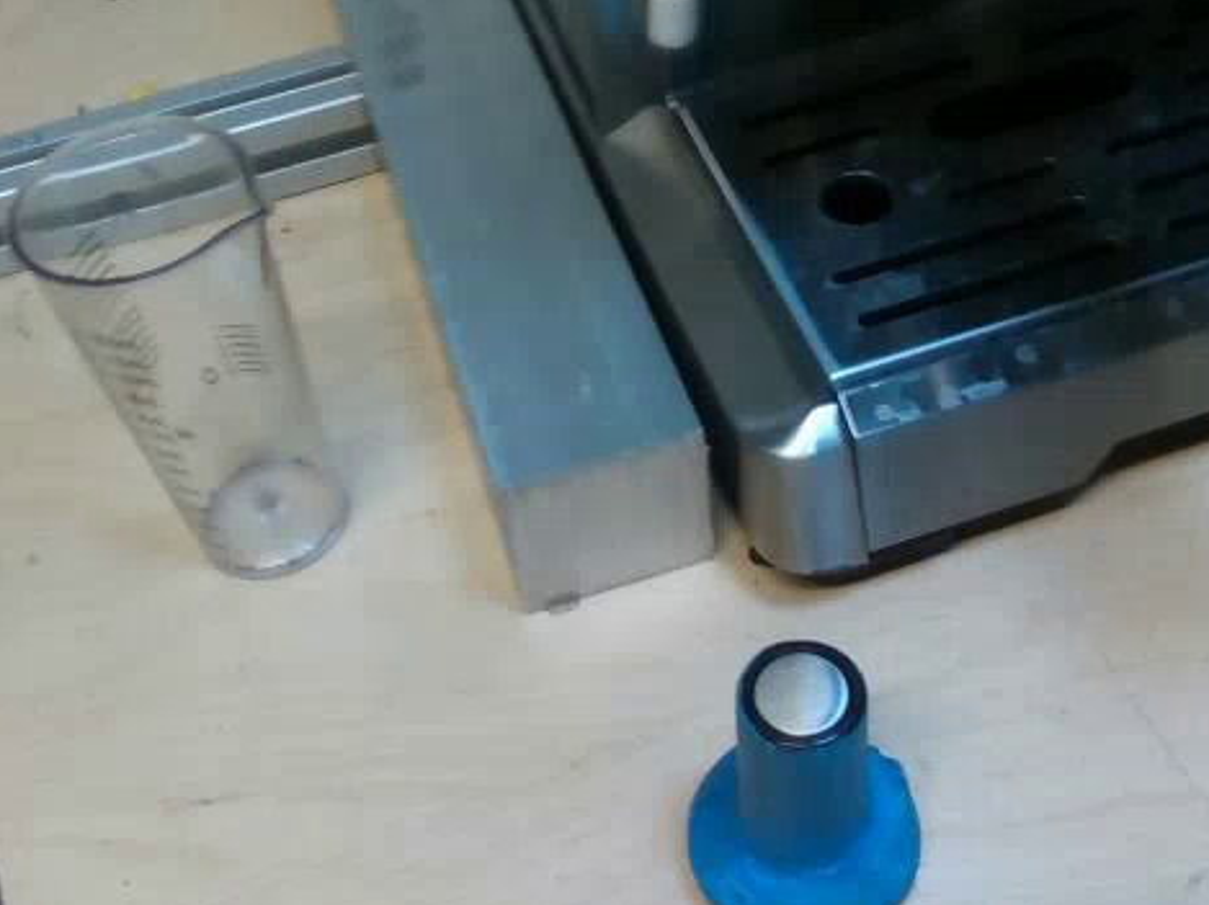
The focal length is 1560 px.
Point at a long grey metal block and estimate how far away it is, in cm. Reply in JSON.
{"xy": [516, 305], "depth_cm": 39.1}
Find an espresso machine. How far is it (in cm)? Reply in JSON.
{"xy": [828, 421], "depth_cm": 35.3}
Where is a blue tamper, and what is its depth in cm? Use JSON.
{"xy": [802, 810], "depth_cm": 30.7}
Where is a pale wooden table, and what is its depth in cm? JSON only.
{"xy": [387, 772], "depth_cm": 37.2}
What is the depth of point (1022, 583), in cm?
38.5
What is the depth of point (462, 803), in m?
0.365
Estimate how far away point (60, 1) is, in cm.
58.4
